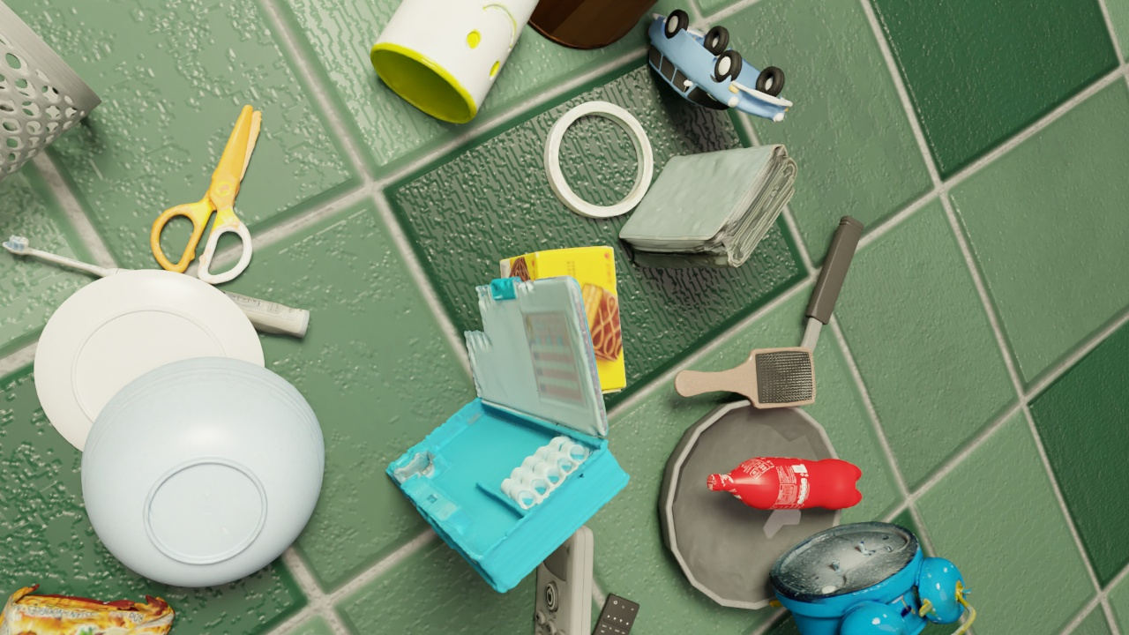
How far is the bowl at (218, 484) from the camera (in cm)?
50.5
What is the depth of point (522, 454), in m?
0.472
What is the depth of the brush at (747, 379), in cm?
66.2
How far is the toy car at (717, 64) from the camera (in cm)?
63.0
